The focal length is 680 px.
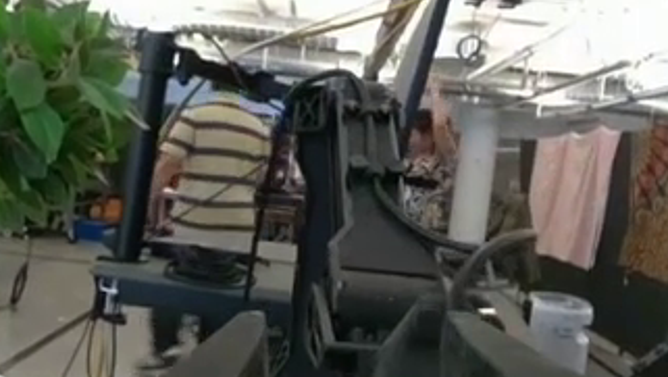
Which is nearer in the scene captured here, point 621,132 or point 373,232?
point 373,232

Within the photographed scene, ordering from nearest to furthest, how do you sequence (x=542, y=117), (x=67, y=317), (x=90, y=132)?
(x=90, y=132)
(x=67, y=317)
(x=542, y=117)

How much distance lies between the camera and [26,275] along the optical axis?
496.9 cm

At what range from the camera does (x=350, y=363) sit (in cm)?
32.5

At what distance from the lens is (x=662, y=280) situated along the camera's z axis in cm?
414.2

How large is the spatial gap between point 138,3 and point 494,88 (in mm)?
2636

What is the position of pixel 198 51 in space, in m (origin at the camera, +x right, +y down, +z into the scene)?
(-0.230, -0.231, 1.138)

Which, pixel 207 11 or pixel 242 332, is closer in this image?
pixel 242 332

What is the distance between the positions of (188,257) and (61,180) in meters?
0.68

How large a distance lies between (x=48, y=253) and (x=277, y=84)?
513.3cm

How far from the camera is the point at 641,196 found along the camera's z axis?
177.44 inches

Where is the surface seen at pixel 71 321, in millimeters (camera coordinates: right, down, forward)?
(-1664, 844, 4137)

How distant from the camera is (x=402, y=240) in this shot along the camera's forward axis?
1.338ft

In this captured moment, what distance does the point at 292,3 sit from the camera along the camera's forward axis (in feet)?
15.69

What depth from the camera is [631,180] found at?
4688 millimetres

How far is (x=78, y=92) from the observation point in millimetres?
433

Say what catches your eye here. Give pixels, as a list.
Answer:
- person (217, 155)

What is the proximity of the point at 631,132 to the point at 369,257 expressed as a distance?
4850mm
